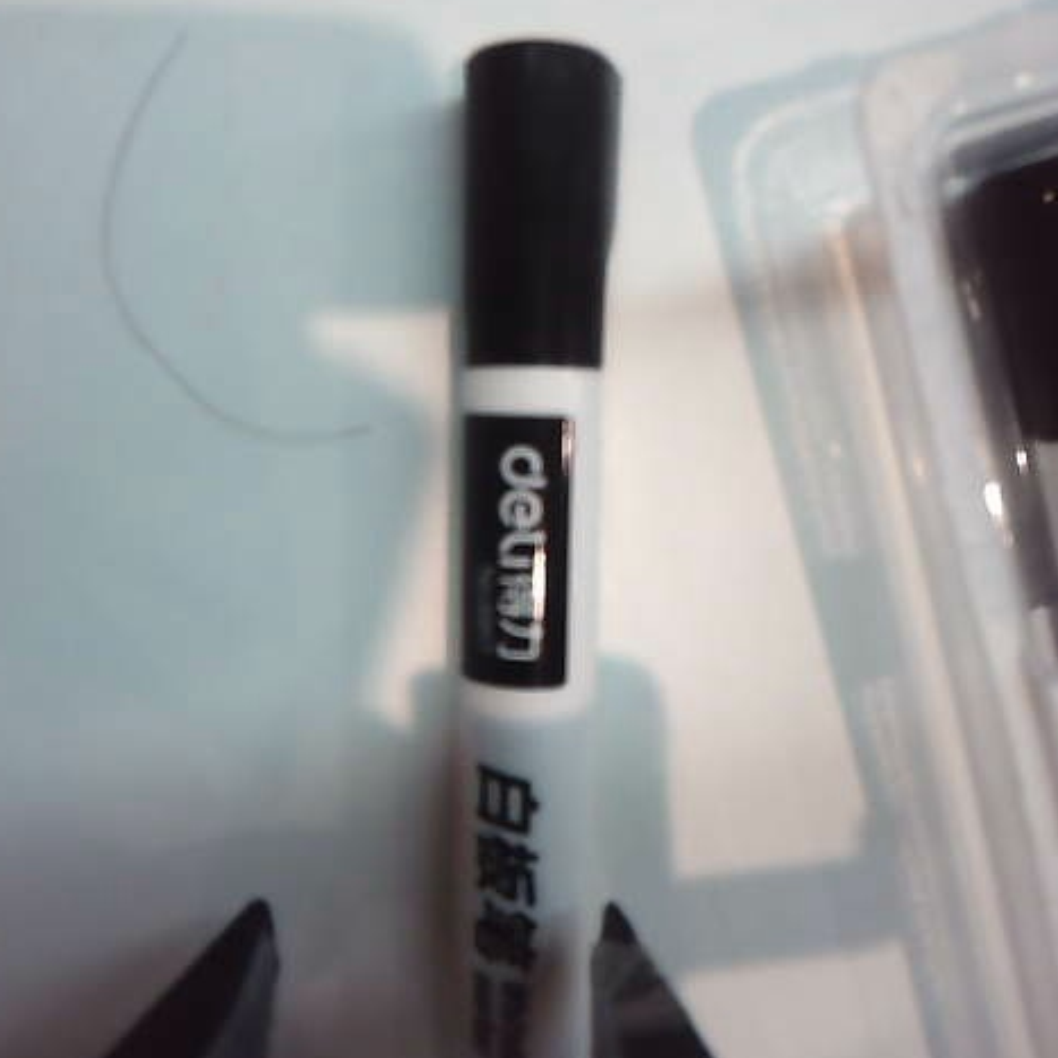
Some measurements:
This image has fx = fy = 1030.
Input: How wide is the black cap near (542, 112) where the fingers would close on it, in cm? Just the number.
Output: 1.5
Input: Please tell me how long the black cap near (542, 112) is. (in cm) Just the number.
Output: 3.0
